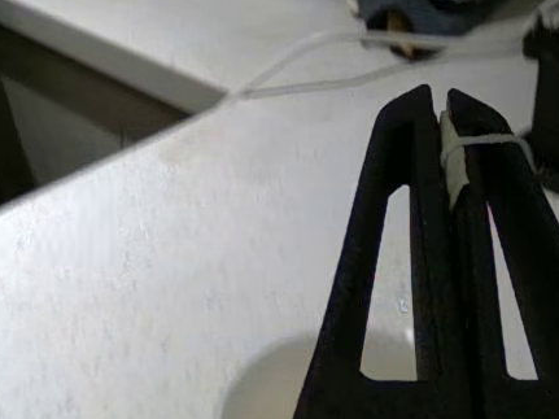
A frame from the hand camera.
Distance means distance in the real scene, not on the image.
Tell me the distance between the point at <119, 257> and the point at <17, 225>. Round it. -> 8 centimeters
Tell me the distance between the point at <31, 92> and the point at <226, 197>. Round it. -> 54 centimeters
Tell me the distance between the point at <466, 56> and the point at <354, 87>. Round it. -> 11 centimeters
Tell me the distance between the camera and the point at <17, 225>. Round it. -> 56 centimeters
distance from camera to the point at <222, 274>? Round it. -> 51 centimeters
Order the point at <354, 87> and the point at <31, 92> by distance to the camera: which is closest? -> the point at <354, 87>
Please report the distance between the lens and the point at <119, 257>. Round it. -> 53 centimeters
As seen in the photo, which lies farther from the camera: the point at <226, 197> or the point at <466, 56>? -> the point at <466, 56>
